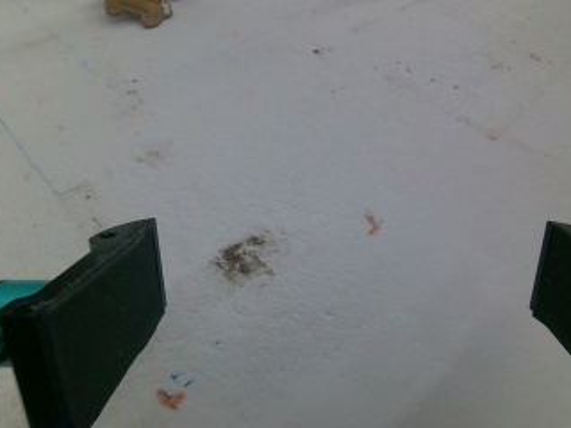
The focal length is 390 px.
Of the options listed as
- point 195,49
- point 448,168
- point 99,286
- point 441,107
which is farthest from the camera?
point 195,49

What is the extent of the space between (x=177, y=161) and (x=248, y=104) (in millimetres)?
55

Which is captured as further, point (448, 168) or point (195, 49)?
point (195, 49)

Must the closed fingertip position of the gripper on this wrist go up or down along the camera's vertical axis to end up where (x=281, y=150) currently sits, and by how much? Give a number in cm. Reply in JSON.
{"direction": "up", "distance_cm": 3.9}

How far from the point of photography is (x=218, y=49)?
0.829ft

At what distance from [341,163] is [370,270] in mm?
60

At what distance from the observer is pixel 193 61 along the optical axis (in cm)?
24.3

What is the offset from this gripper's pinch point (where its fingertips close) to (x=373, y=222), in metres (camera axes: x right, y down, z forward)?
(0.022, -0.004, 0.054)

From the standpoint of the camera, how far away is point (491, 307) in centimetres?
14.2

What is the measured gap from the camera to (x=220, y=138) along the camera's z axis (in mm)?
200

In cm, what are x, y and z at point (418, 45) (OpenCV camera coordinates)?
(9.2, -11.6, 26.0)

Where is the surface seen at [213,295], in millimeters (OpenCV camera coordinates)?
(-27, 30, 146)

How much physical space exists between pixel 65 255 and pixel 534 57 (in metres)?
0.300

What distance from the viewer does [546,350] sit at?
13.2 centimetres

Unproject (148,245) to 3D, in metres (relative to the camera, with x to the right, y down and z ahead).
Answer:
(-0.031, 0.007, 0.090)

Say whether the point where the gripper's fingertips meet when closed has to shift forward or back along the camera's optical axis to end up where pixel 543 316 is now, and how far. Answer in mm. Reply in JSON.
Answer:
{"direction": "back", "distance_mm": 22}

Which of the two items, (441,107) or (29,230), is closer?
(29,230)

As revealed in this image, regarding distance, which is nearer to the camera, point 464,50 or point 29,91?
point 29,91

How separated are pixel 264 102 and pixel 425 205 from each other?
106 millimetres

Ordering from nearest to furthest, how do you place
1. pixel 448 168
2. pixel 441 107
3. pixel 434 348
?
pixel 434 348, pixel 448 168, pixel 441 107

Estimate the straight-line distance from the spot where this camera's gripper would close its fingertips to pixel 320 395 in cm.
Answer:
5.3

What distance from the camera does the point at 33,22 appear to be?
269mm

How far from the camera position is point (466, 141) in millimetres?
199

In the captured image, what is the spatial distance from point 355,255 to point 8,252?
0.451ft

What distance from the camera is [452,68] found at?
0.794 feet

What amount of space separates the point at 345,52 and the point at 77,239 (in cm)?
19.2

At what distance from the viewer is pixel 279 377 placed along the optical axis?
12.8 centimetres
